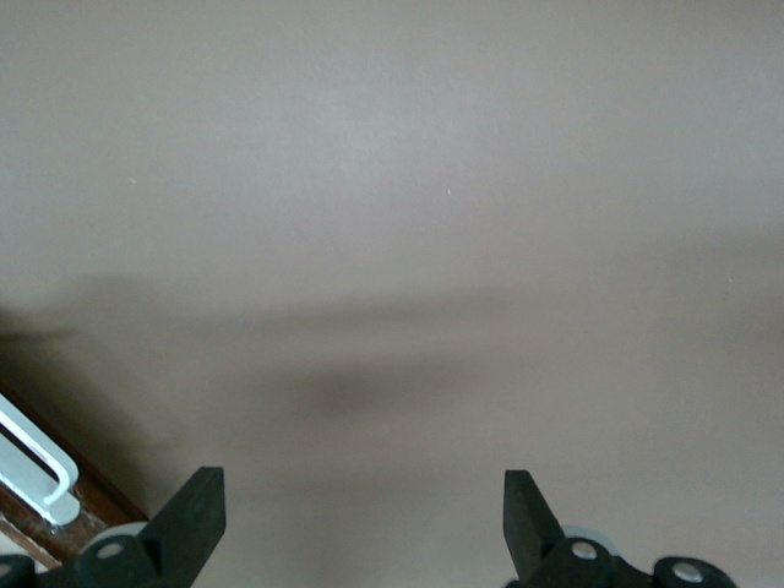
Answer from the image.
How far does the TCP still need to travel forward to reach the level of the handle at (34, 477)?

about 8.2 in

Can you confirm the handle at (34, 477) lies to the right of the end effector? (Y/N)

N

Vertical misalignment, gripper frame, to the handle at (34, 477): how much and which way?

5.0 in down

